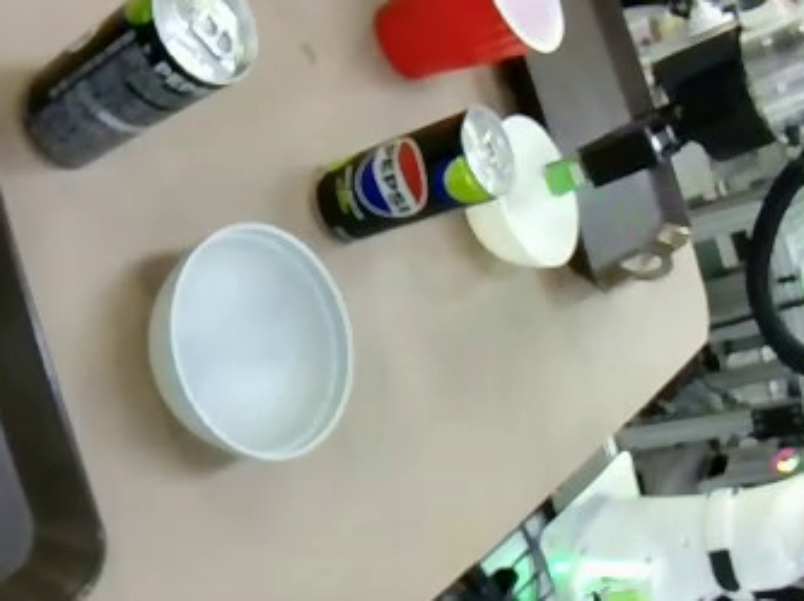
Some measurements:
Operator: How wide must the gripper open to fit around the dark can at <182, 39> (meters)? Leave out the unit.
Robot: 0.049
